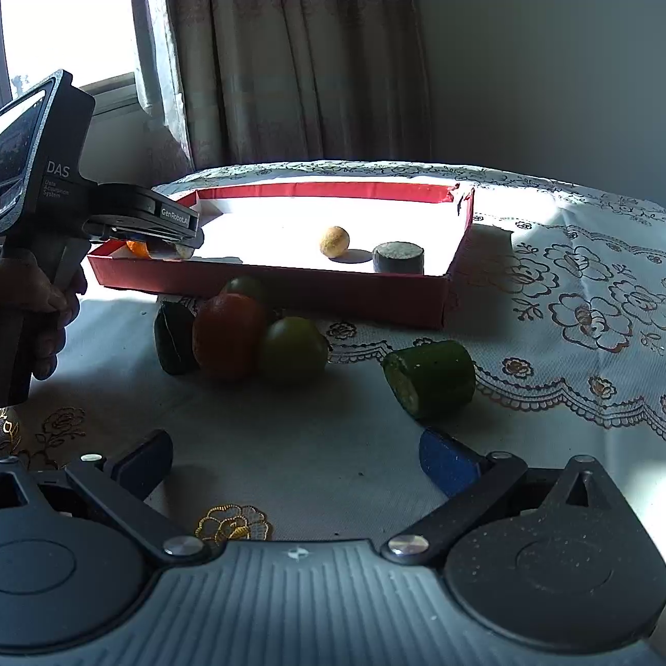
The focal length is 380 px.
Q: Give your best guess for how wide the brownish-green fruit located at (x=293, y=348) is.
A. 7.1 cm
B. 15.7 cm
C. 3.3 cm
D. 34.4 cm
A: C. 3.3 cm
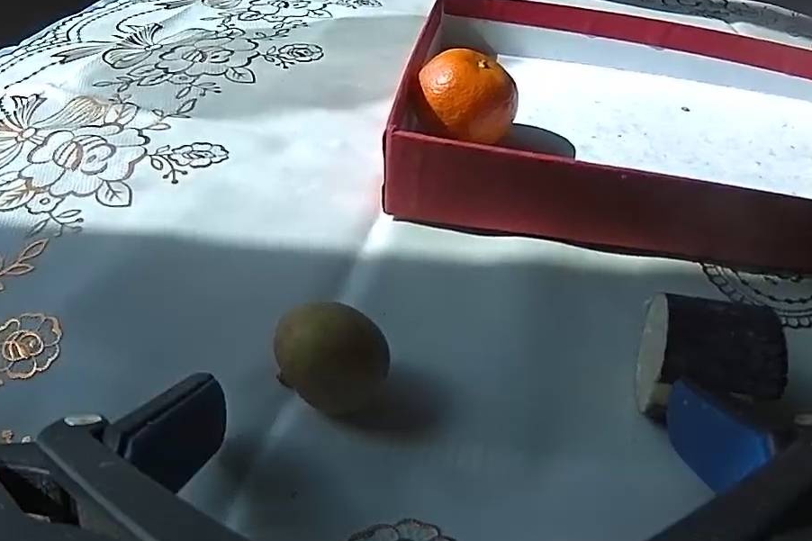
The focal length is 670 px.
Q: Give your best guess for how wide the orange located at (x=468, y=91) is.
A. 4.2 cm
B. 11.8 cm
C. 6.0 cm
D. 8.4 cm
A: A. 4.2 cm
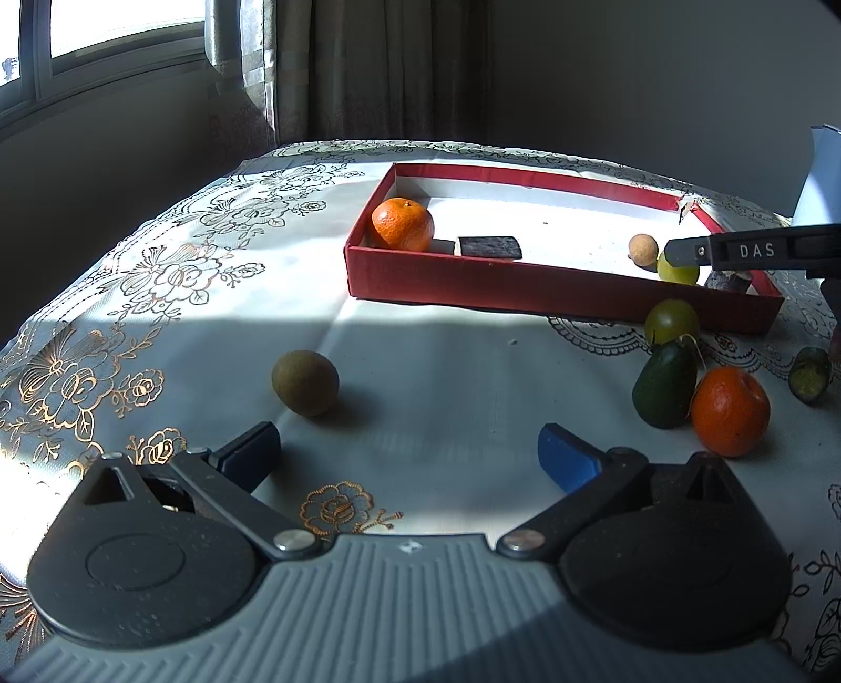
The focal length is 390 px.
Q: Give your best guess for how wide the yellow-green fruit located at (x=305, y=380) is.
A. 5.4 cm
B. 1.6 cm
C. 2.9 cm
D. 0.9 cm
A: C. 2.9 cm
